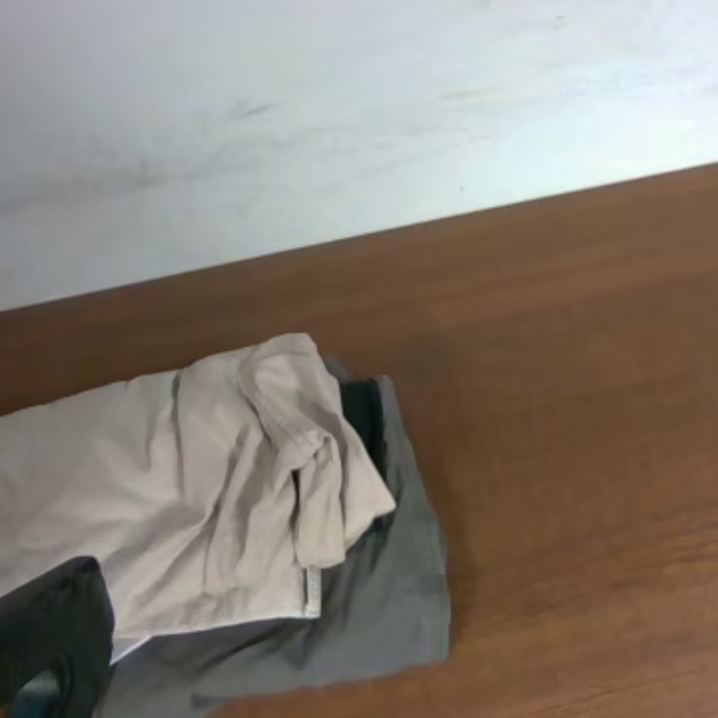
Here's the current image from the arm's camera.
<question>is the gripper right of the grey garment seen at x=375, y=635
True or false?</question>
<answer>true</answer>
<question>how much further forward from fingertips to the grey garment seen at x=375, y=635</question>
<answer>22.9 centimetres in the pointing direction.</answer>
